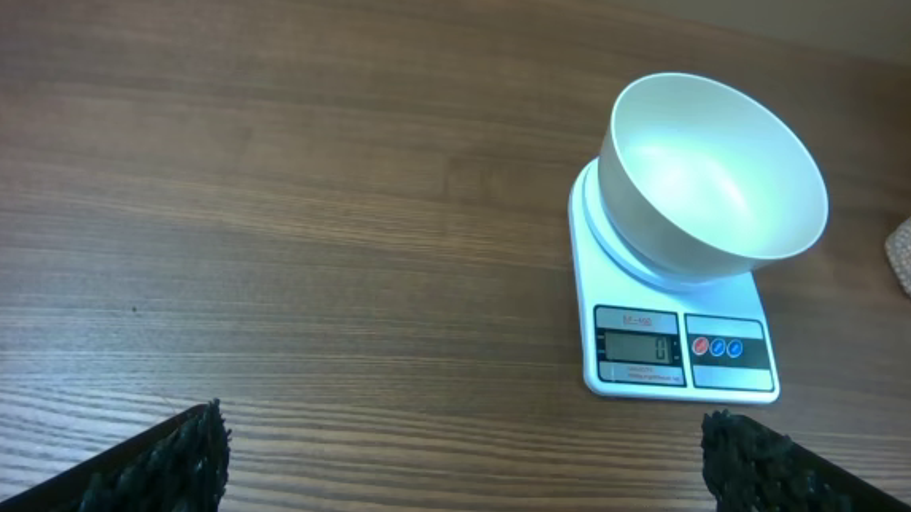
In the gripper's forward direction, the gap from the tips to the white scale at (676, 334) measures 9.6 in.
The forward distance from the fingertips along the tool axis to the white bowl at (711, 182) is 13.5 in.
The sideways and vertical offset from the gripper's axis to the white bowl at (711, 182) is 7.7 in right and 2.4 in down.
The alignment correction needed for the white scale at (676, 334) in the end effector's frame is 5.7 in right and 5.7 in down.
